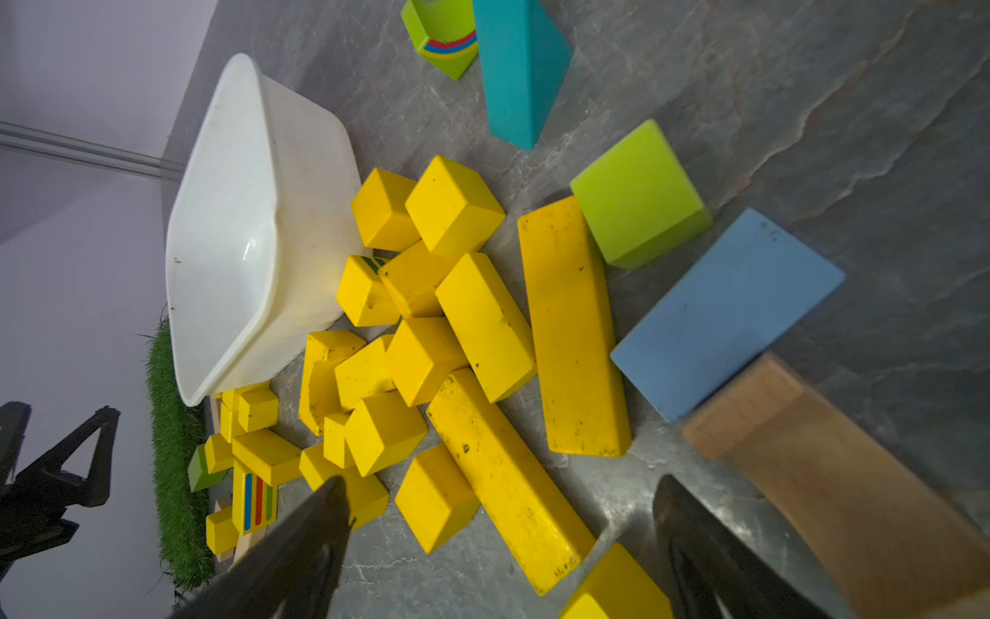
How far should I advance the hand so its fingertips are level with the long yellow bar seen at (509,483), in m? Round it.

0.04 metres.

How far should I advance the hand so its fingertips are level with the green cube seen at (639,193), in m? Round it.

0.04 metres.

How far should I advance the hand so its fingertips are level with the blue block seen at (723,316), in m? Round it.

0.03 metres.

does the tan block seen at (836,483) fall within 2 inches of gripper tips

No.

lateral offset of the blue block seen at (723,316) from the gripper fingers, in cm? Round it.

Right: 7 centimetres.

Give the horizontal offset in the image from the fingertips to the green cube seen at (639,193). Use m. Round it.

Right: 0.04 metres.

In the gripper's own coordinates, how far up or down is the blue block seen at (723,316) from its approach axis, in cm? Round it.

Up: 4 centimetres.

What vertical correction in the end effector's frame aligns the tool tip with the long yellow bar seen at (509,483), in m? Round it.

Down: 0.05 metres.

